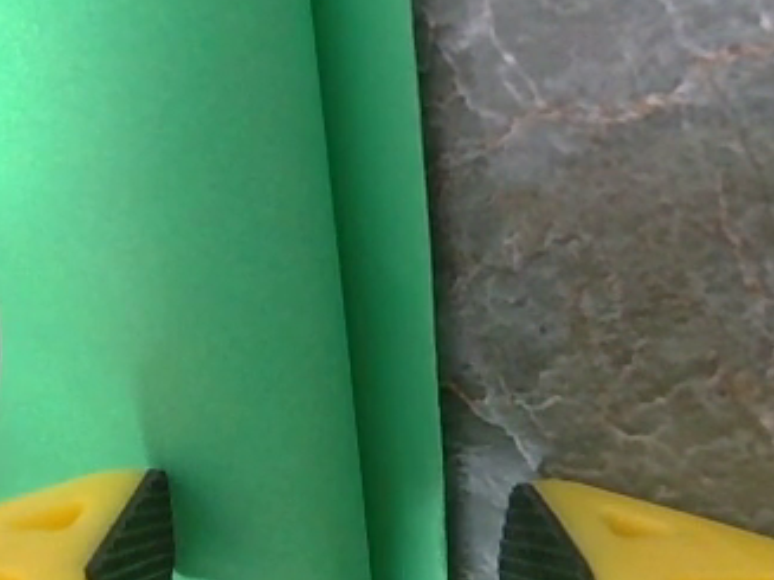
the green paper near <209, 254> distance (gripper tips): 33 mm
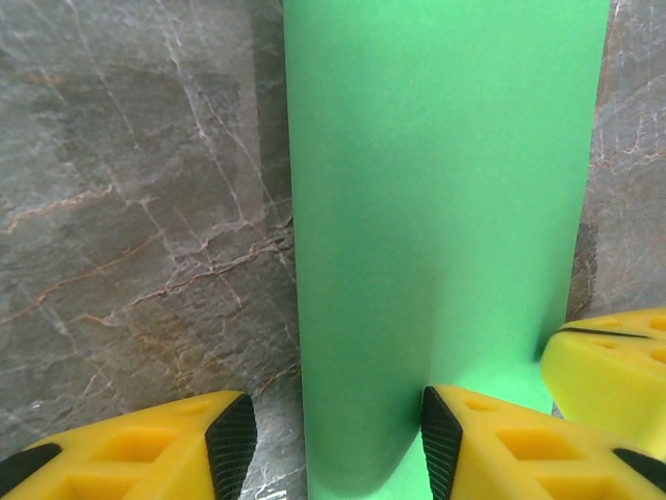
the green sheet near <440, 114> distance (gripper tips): 68 mm
